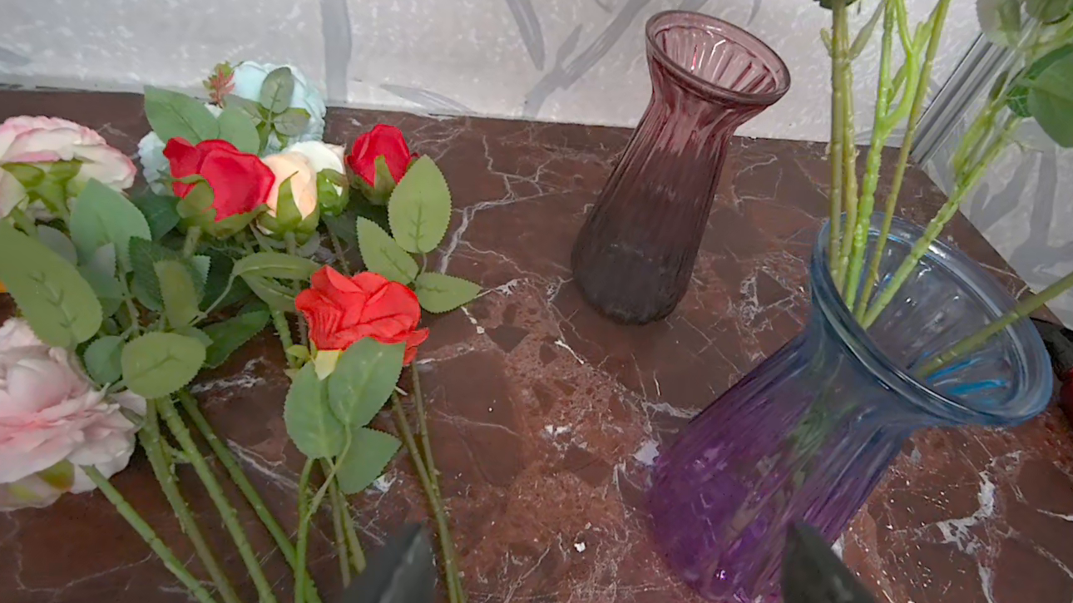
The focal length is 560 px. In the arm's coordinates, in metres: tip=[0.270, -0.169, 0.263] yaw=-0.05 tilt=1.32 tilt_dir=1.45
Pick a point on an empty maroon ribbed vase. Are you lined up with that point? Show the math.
Empty maroon ribbed vase: at (665, 180)
Spot straight below the gripper: below the picture
Gap right in the picture: about 0.080 m
Gap up in the picture: about 0.275 m
Picture right, in the arm's axes = (cos(yaw), sin(yaw)) = (cos(-0.05), sin(-0.05)) = (0.999, -0.050)
Picture up, in the arm's axes = (-sin(yaw), cos(yaw)) = (0.050, 0.999)
Move = gap right * picture right + gap up * picture up = 0.080 * (0.999, -0.050) + 0.275 * (0.050, 0.999) = (0.094, 0.271) m
Goal = tip + move = (0.270, -0.169) + (0.094, 0.271) = (0.364, 0.102) m
Length of the move = sqrt(0.094^2 + 0.271^2) = 0.287 m
Lined up (within 0.02 m)? 0.287 >= 0.02, so no
